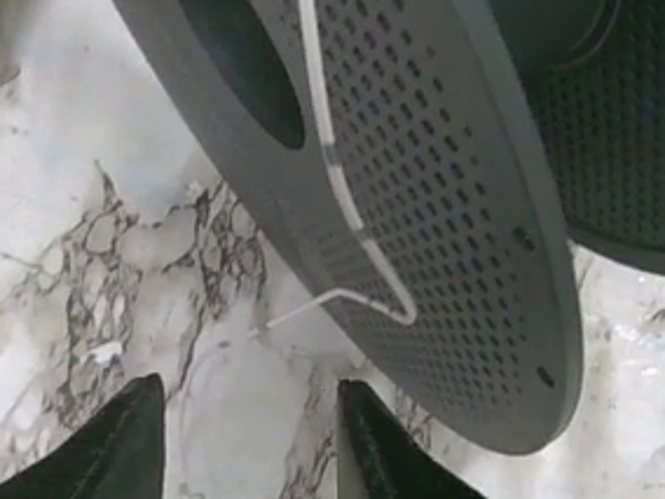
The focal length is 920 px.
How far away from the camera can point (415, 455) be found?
0.353 ft

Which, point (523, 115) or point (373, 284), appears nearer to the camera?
point (523, 115)

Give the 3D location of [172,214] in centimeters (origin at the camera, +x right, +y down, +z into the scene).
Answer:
(-4.9, -1.1, 27.8)

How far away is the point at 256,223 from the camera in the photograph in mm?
266

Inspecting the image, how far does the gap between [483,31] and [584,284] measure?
0.20 m

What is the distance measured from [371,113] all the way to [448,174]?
1.6 cm

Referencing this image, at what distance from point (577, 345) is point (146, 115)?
7.54 inches

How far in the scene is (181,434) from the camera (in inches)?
10.34

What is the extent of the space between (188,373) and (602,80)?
0.14 metres

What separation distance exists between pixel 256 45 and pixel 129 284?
103 millimetres

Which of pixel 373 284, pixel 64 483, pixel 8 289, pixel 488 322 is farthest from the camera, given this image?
pixel 8 289

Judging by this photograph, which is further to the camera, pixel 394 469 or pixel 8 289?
pixel 8 289

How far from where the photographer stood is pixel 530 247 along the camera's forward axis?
0.370ft

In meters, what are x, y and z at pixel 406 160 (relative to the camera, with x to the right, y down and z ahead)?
(0.010, -0.012, 0.128)

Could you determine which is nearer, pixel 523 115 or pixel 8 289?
pixel 523 115

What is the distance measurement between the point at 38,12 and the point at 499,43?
0.756 feet

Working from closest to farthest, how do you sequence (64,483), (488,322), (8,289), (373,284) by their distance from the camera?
(64,483) < (488,322) < (373,284) < (8,289)

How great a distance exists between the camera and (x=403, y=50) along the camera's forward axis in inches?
4.20

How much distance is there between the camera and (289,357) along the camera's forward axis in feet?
0.89

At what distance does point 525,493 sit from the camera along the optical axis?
0.27m

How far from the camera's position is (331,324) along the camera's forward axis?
0.27m

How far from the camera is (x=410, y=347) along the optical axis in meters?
0.18

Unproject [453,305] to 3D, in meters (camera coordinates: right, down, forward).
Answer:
(0.019, 0.009, 0.148)
